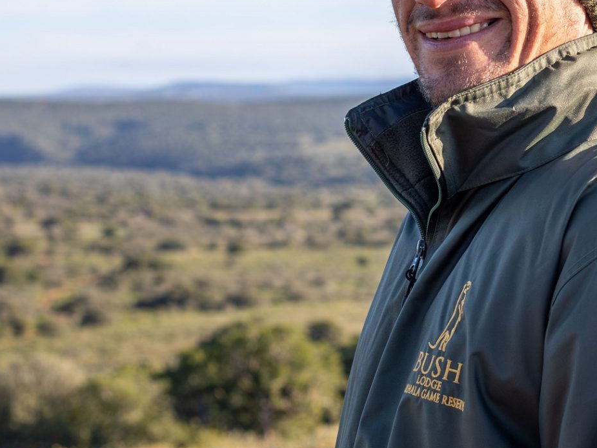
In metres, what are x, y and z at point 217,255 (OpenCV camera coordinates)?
(-4.65, 1.82, 65.25)

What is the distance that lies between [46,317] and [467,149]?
145 ft

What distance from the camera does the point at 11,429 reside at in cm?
2029

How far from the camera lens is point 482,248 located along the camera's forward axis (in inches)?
53.5

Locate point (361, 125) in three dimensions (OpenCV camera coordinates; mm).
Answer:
(103, -159, 1743)

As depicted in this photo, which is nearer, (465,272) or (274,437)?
(465,272)

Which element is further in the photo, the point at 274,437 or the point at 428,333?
the point at 274,437

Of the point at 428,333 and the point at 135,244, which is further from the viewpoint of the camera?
the point at 135,244

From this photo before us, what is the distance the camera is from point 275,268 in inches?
2320

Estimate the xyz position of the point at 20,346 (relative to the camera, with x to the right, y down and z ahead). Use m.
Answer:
(-9.16, 4.07, 38.17)

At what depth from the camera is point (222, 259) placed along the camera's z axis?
63288 mm

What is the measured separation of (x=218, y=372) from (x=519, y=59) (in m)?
19.1

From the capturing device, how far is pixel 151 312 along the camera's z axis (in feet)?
151

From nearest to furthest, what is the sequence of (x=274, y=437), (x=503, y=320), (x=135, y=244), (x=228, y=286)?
(x=503, y=320) → (x=274, y=437) → (x=228, y=286) → (x=135, y=244)

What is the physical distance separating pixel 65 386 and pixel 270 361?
3827mm

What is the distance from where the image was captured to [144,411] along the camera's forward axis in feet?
63.2

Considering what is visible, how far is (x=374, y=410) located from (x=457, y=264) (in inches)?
9.3

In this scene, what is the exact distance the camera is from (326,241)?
7180 cm

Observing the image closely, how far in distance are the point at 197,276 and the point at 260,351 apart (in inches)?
1376

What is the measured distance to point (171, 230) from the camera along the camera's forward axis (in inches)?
3176

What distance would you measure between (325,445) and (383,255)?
47736 millimetres

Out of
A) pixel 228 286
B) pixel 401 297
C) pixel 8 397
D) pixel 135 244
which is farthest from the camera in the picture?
pixel 135 244

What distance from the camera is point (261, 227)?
81200 millimetres
